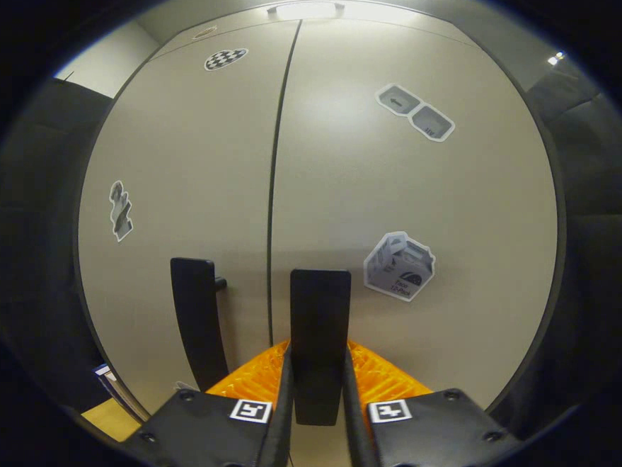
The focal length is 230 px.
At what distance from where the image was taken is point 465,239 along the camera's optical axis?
0.402ft

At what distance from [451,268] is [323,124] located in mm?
133

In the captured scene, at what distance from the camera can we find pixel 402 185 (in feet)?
0.417

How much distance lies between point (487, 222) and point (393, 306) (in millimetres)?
92

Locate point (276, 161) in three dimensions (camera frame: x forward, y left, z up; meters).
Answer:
(0.135, 0.022, 0.051)

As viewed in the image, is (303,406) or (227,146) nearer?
(303,406)

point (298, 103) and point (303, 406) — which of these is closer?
point (303, 406)

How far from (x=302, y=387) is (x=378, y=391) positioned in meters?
0.056

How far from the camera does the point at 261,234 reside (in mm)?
134

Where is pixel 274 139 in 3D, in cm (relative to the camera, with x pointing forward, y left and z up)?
(13.5, 2.4, 6.9)

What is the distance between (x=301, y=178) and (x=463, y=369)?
0.204 m

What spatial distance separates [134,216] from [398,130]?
210 mm

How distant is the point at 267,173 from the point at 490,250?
159mm

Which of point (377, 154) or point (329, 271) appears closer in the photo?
point (329, 271)

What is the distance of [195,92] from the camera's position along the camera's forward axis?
0.144m

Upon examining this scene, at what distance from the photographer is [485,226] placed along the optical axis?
121 millimetres

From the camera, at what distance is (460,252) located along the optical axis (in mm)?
123

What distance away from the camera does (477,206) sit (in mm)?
122

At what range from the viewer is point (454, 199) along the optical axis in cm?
12.4

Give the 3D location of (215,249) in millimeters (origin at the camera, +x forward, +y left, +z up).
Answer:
(137, 61, -11)

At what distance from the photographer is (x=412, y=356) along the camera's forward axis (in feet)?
0.407
